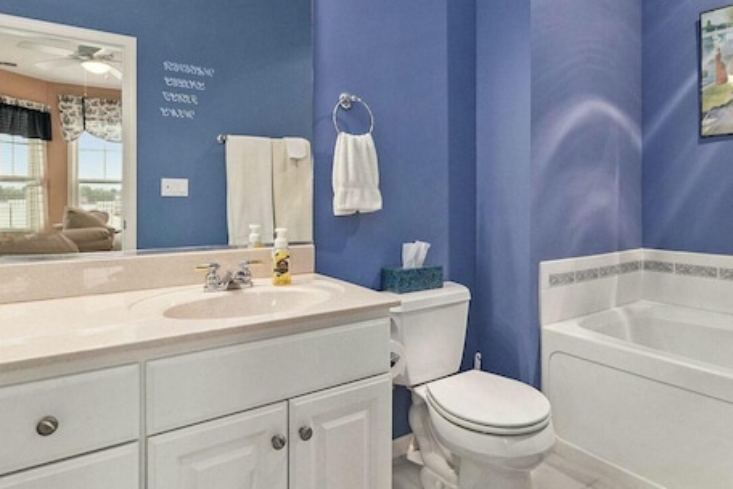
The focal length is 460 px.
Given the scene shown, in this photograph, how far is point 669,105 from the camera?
233cm

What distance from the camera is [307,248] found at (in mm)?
1780

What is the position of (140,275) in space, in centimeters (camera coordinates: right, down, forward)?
(-69, 9, 149)

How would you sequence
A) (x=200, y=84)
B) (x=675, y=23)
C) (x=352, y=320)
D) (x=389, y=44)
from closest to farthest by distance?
(x=352, y=320), (x=200, y=84), (x=389, y=44), (x=675, y=23)

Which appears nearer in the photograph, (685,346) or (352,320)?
(352,320)

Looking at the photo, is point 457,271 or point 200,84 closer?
point 200,84

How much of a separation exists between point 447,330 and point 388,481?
0.66 metres

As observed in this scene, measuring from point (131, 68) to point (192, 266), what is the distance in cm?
64

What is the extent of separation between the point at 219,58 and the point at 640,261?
2.34 meters

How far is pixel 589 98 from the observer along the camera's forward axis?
7.04 ft

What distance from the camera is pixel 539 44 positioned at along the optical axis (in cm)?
192

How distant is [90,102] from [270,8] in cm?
68

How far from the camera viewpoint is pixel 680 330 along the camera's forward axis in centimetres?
223

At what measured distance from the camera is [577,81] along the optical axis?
2085 mm

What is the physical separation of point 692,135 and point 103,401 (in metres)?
2.69

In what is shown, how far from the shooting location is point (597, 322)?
2166 millimetres

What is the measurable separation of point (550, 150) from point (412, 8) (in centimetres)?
88

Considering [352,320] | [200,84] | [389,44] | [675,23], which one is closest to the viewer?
[352,320]

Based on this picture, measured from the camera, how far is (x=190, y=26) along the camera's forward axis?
5.02ft

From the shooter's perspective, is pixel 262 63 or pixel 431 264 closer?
pixel 262 63

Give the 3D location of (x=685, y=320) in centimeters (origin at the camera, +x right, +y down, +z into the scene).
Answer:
(159, 38, 222)

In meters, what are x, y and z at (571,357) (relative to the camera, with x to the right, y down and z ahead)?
(0.89, 0.48, 1.96)

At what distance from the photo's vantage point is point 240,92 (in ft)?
5.33
